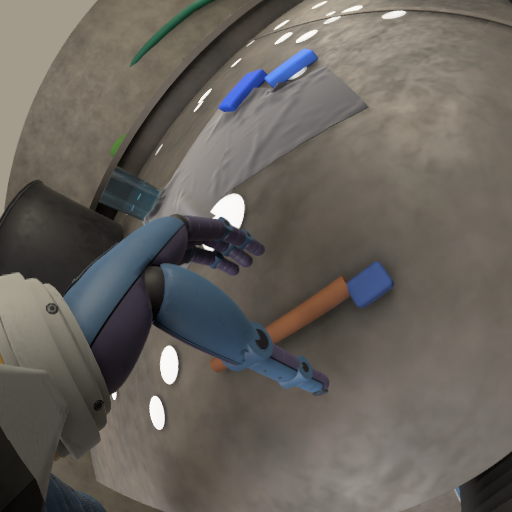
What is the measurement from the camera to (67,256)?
1.898ft

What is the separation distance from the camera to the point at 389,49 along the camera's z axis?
22.3 cm

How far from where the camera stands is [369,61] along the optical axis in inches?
9.74

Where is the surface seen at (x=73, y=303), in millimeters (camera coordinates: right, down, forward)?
(-58, 15, 54)

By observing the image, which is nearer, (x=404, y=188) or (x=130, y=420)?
(x=404, y=188)

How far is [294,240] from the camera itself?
245 mm

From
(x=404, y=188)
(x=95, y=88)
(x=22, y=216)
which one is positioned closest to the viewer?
(x=404, y=188)

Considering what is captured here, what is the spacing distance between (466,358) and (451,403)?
1.36 inches

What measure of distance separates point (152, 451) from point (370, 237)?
1.711 feet

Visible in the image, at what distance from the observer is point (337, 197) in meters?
0.224

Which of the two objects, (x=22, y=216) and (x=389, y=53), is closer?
(x=389, y=53)

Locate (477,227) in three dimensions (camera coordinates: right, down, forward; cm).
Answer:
(17.7, -2.3, 11.7)

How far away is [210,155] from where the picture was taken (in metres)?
0.500

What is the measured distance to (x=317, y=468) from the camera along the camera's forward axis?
0.133m

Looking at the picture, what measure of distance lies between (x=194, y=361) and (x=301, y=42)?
837mm

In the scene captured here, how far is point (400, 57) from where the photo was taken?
204 mm

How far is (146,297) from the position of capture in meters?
0.074

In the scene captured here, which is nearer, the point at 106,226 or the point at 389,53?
the point at 389,53

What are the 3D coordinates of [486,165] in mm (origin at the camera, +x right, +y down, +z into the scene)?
(208, -82, 114)

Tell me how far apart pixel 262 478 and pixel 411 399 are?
0.176 m

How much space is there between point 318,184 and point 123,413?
681 mm

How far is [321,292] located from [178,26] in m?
2.856

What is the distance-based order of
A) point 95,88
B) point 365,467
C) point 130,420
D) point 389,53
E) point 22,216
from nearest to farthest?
1. point 365,467
2. point 389,53
3. point 130,420
4. point 22,216
5. point 95,88
